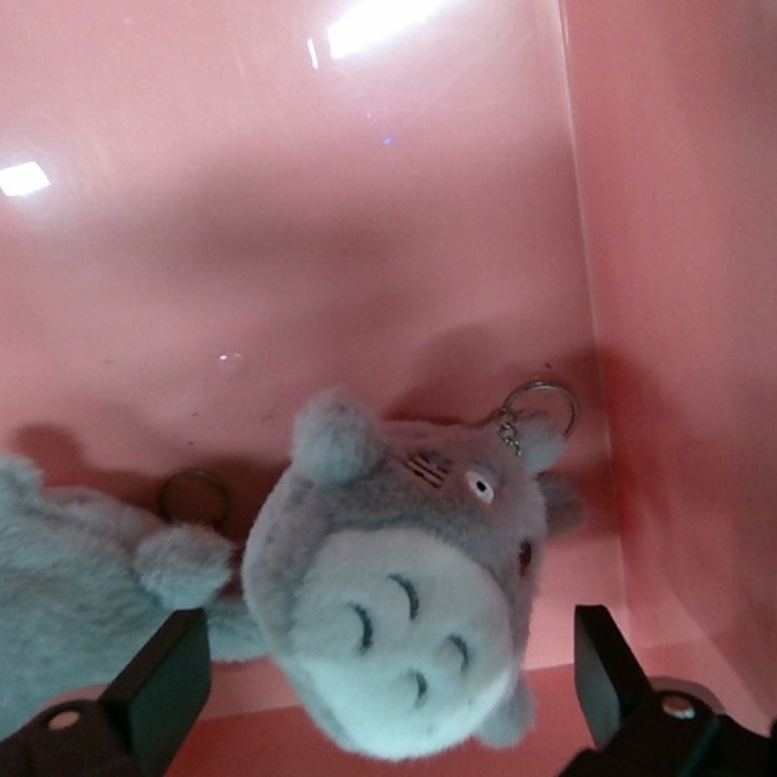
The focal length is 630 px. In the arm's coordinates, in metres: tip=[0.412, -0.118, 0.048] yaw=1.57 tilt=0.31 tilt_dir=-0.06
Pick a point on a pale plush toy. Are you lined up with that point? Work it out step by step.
Pale plush toy: at (394, 551)
Where the gripper would land: (391, 619)
Error right in the image ~ 0.002 m
Error up in the image ~ 0.027 m
Image right, in the arm's axes = (cos(yaw), sin(yaw)) = (cos(1.57), sin(1.57)) = (0.001, 1.000)
Image up, in the arm's axes = (-sin(yaw), cos(yaw)) = (-1.000, 0.001)
Move = error right * image right + error up * image up = 0.002 * (0.001, 1.000) + 0.027 * (-1.000, 0.001) = (-0.027, 0.002) m
Target = tip + move = (0.412, -0.118) + (-0.027, 0.002) = (0.385, -0.116) m
Distance to move = sqrt((-0.027)**2 + 0.002**2) = 0.027 m
Lined up (within 0.02 m)? 0.027 >= 0.02, so no
